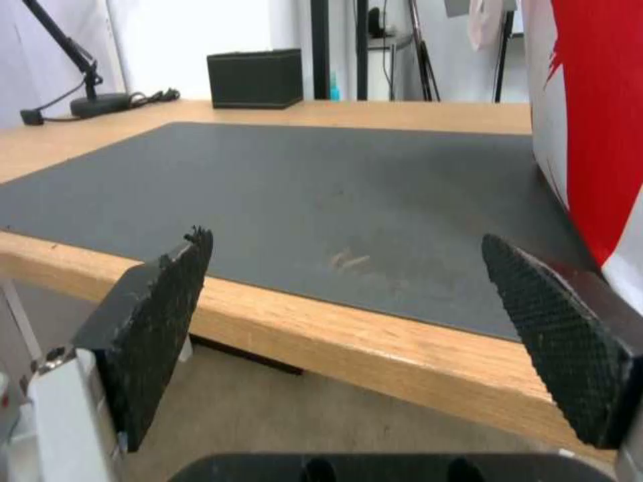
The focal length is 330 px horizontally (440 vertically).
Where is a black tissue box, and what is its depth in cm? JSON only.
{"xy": [246, 79], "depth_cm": 76.7}
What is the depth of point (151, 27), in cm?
96.7
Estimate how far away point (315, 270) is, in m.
0.258
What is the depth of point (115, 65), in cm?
101.2
